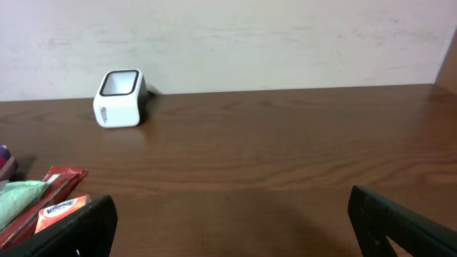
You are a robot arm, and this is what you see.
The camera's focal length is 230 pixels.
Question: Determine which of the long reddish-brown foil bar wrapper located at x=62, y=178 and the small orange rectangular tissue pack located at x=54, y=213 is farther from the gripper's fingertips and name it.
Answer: the long reddish-brown foil bar wrapper

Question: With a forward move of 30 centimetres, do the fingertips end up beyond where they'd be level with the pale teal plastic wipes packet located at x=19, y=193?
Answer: yes

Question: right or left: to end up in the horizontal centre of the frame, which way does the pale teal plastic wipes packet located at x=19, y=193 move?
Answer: right

